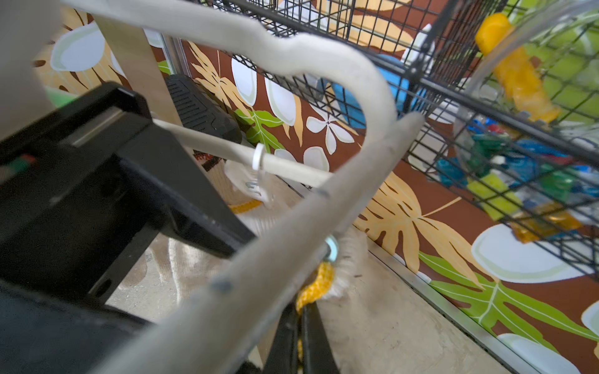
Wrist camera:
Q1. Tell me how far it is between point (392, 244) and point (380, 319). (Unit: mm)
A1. I'd say 122 millimetres.

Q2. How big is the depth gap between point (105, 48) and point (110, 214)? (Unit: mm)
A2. That's about 383 millimetres.

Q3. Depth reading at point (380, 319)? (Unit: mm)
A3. Around 317 millimetres.

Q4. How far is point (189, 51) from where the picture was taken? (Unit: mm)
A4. I'd estimate 535 millimetres.

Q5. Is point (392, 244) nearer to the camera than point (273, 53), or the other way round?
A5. It's point (273, 53).

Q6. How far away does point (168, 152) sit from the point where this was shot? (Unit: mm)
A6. Approximately 81 millimetres.

